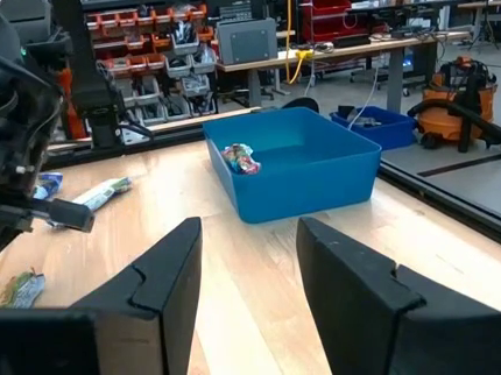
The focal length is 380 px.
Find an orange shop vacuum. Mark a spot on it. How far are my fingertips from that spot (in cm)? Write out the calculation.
Where the fingertips would meet: at (249, 231), depth ≈ 10.9 cm
Orange shop vacuum: at (453, 113), depth ≈ 237.8 cm
Forward = object depth − fingertip depth = 237.8 − 10.9 = 226.9 cm
Right of the fingertips ≈ 151.4 cm
Down from the fingertips ≈ -35.6 cm
Distance = √(forward² + right² + down²) = √(226.9² + 151.4² + (-35.6)²) = 275.1 cm
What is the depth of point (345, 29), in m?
3.615
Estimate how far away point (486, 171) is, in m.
2.166
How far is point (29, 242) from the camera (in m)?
0.480
